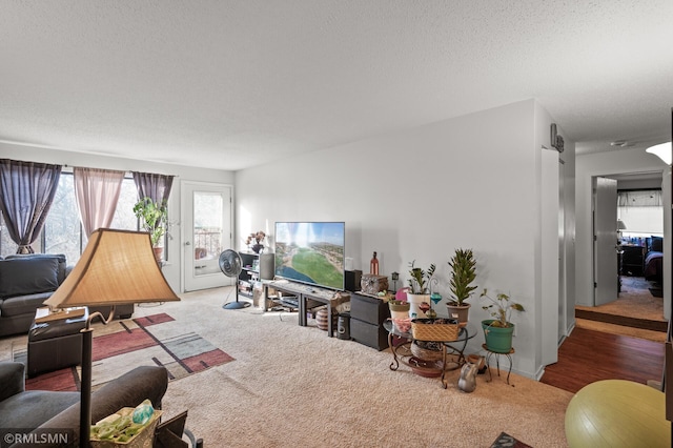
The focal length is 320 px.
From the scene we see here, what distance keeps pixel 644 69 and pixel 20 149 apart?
7218mm

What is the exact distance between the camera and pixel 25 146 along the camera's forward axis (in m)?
4.65

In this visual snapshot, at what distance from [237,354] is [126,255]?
100 inches

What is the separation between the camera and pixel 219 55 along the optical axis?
2094 mm

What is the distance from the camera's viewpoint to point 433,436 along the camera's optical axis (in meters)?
2.04

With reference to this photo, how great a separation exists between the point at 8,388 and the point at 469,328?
349 cm

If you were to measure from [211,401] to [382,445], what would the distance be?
52.9 inches

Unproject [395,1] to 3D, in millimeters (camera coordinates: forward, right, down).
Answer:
(1572, 295, -1106)

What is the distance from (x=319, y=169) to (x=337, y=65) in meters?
2.72

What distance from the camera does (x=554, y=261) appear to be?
306cm

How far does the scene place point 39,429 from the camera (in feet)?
3.58

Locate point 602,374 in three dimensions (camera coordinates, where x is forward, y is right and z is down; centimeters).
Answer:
(291, 245, 139)

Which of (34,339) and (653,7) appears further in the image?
(34,339)

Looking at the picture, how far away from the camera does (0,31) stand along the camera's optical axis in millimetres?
1817

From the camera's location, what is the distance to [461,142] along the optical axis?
3291mm

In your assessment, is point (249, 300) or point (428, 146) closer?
point (428, 146)

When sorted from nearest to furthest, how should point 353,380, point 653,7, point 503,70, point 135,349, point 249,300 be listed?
1. point 653,7
2. point 503,70
3. point 353,380
4. point 135,349
5. point 249,300

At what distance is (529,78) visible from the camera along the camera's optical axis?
7.91 ft

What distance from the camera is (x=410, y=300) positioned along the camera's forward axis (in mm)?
3072

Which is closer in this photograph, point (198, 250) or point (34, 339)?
point (34, 339)

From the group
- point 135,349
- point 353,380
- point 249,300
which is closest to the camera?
point 353,380

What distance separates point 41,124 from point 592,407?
548cm

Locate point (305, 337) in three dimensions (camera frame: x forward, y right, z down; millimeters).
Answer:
(3840, -377, 1373)
